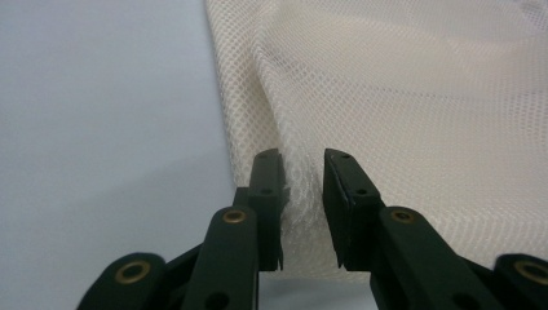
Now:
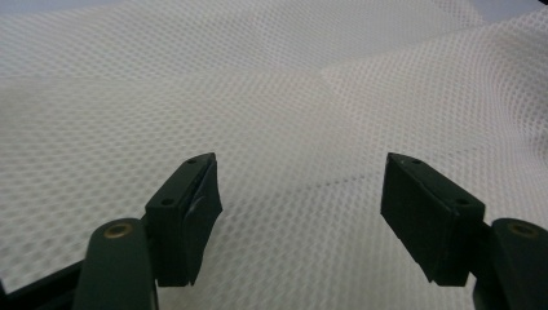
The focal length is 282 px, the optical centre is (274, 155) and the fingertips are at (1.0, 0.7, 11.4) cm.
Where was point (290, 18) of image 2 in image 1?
[423, 4]
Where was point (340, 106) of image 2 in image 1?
[458, 61]
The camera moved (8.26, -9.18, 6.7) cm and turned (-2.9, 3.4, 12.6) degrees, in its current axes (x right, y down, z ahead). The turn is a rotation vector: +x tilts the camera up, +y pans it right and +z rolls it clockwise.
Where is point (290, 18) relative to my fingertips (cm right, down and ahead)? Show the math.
Match in image 1: (423, 4)
Lens distortion: small
With the camera's turn undone = (423, 4) rotated by (2.9, -3.4, -12.6) degrees = (369, -38)
Disparity in x = 369 - 290 = 79 px
Pixels from centre = 369 - 274 = 95 px
Depth = (focal length × move right - pixels from centre × move ahead) / disparity = (282 × 8.26 - 95 × 6.7) / 79 = (2329.32 - 636.5) / 79 = 1692.82 / 79 = 21.4 cm
Right of the camera = (x - centre x) × depth / focal length = (290 - 274) × 21.4 / 282 = 1.2 cm
Down from the camera = (y - centre y) × depth / focal length = (18 - 155) × 21.4 / 282 = -10.4 cm
From the fingertips = (right, down, depth) - fingertips = (1.2, -10.4, 21.4) - (1.0, 0.7, 11.4) = (0.2, -11.1, 10.0) cm
Between the fingers? no
